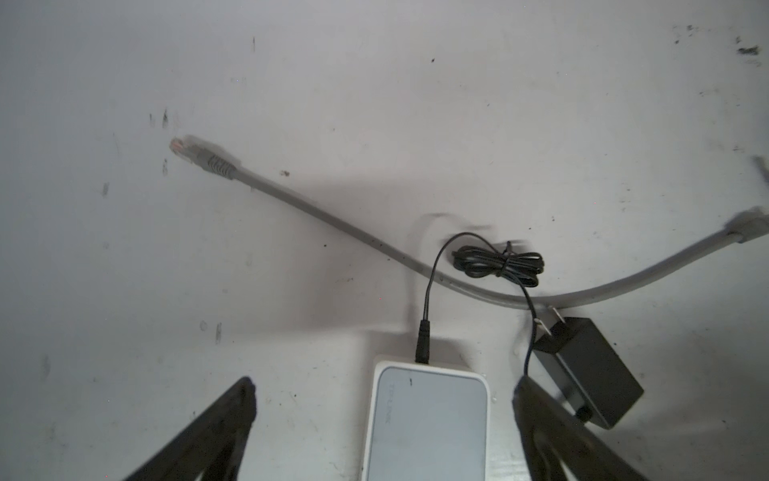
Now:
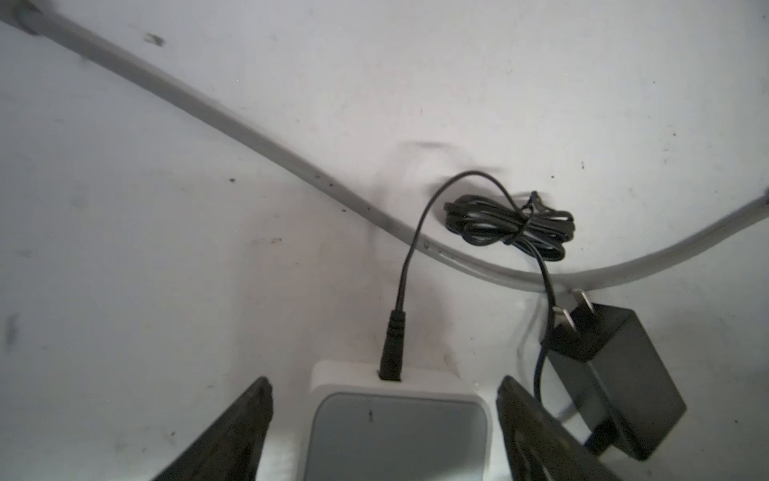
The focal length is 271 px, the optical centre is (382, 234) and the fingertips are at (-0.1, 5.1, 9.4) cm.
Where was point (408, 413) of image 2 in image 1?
[434, 382]
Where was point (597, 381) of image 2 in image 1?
[565, 368]
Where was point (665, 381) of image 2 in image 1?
[623, 371]
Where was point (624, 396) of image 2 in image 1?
[589, 380]
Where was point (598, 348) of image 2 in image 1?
[564, 344]
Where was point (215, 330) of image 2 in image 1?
[316, 334]
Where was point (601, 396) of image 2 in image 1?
[572, 380]
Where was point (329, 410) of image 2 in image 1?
[386, 377]
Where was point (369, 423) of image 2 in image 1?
[410, 386]
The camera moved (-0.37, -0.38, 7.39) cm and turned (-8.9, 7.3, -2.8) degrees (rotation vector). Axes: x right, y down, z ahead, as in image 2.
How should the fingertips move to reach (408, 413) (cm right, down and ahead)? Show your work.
Same point in image 1: (434, 382)
Lens distortion: small
Without the rotation = (434, 382) rotated by (8.9, -7.3, 2.8) degrees = (391, 331)
Shift in y = 331 − 413 = -82 px
Pixels from centre = 331 − 234 = 97 px
Depth = (focal length × move down − pixels from centre × move ahead) / shift = (271 × (-0.38) − 97 × 7.39) / (-82) = (-102.98 − 716.83) / (-82) = -819.81 / (-82) = 10.0 cm
Right of the camera ≈ 1.0 cm
Down from the camera ≈ 6.2 cm
From the fingertips = (right, down, depth) − fingertips = (1.0, 6.2, 10.0) − (-0.1, 5.1, 9.4) = (1.1, 1.1, 0.6) cm
If I closed now, would that point be between the fingertips? maybe
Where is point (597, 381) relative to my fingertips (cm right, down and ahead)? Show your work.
Same point in image 1: (565, 368)
Lens distortion: small
Without the rotation = (565, 368) rotated by (8.9, -7.3, 2.8) degrees = (505, 319)
Shift in x = 505 − 597 = -92 px
Pixels from centre = 505 − 382 = 123 px
Depth = (focal length × move right − pixels from centre × move ahead) / shift = (271 × (-0.37) − 123 × 7.39) / (-92) = (-100.27 − 908.97) / (-92) = -1009.24 / (-92) = 11.0 cm
Right of the camera ≈ 8.8 cm
Down from the camera ≈ 5.6 cm
From the fingertips = (right, down, depth) − fingertips = (8.8, 5.6, 11.0) − (-0.1, 5.1, 9.4) = (8.9, 0.5, 1.6) cm
If I closed now, would that point be between the fingertips? no
